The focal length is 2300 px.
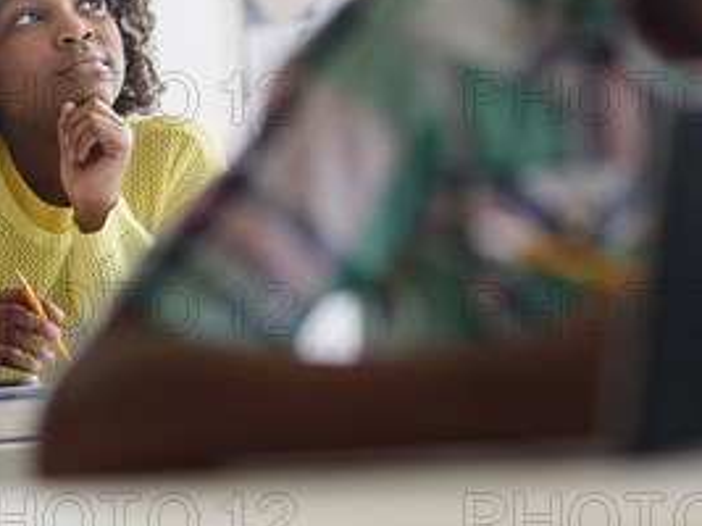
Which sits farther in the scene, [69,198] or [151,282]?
[69,198]

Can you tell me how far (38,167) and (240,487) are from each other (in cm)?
229

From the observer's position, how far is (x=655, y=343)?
2.37 ft

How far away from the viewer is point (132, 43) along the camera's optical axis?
294 centimetres

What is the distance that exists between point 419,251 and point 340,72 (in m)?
0.11

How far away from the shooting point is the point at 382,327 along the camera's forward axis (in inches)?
50.1

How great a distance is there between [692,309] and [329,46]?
19.4 inches

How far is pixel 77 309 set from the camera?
2.54 metres

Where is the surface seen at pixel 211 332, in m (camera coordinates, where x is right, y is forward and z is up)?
(-0.07, 1.07, -0.03)

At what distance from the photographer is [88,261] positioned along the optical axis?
8.45ft

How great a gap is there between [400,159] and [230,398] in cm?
18

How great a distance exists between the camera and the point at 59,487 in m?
0.49

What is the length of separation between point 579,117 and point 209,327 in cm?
23

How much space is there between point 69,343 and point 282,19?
243cm

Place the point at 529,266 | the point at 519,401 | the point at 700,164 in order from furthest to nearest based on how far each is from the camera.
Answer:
the point at 529,266, the point at 519,401, the point at 700,164

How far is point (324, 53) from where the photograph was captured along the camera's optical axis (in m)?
1.18

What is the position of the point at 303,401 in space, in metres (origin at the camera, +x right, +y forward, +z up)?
(-0.02, 1.03, -0.06)

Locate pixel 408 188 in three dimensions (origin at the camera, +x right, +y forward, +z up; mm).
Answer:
(29, 1169, 38)

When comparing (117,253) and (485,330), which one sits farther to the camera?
(117,253)

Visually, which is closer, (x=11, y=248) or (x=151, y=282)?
(x=151, y=282)

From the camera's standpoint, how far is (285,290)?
1.08 meters

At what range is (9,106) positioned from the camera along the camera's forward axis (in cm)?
274

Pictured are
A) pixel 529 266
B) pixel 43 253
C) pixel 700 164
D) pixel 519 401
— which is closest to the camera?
pixel 700 164
